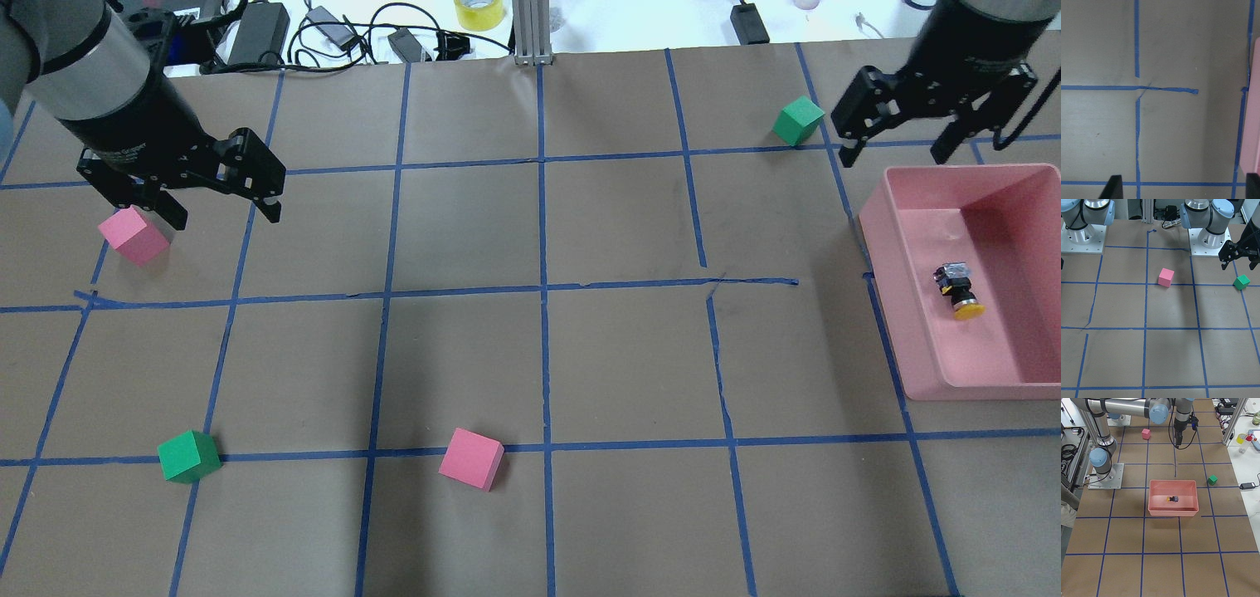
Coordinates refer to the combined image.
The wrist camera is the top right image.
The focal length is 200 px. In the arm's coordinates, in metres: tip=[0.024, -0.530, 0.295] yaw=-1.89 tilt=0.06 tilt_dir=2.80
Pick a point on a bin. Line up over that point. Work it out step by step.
Bin: at (1254, 109)
Going straight down, the gripper lands at: (1174, 109)
Gap right in the picture ≈ 0.162 m
Gap up in the picture ≈ 0.004 m
Picture right, in the arm's axes = (cos(yaw), sin(yaw)) = (cos(-1.89), sin(-1.89)) = (-0.314, -0.949)
Picture up, in the arm's axes = (-sin(yaw), cos(yaw)) = (0.949, -0.314)
Move = gap right × picture right + gap up × picture up = 0.162 × (-0.314, -0.949) + 0.004 × (0.949, -0.314) = (-0.047, -0.155) m
Goal = tip + move = (0.024, -0.530) + (-0.047, -0.155) = (-0.023, -0.685) m
Distance to move = √((-0.047)² + (-0.155)²) = 0.162 m
Lined up before the move (within 0.02 m)? 0.162 ≥ 0.02, so no
